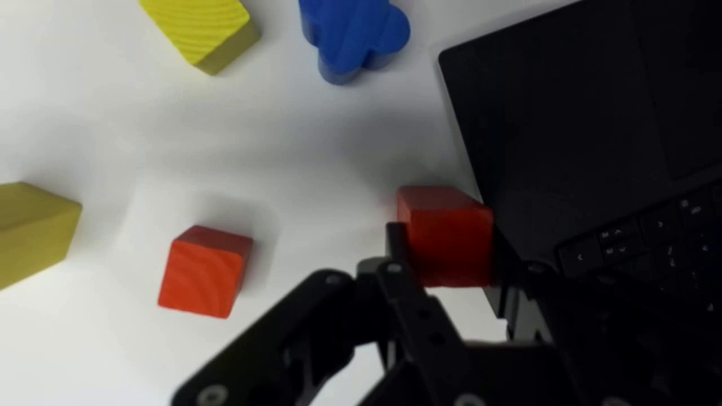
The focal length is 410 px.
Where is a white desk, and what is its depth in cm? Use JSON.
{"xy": [321, 225], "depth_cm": 20.3}
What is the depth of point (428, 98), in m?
0.199
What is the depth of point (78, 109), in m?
0.182
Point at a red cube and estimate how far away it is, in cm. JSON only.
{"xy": [198, 277], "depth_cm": 16.9}
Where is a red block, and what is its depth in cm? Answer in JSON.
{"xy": [449, 250], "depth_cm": 14.6}
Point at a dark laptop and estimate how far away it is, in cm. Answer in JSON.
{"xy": [553, 130], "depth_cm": 20.4}
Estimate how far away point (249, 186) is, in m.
0.196
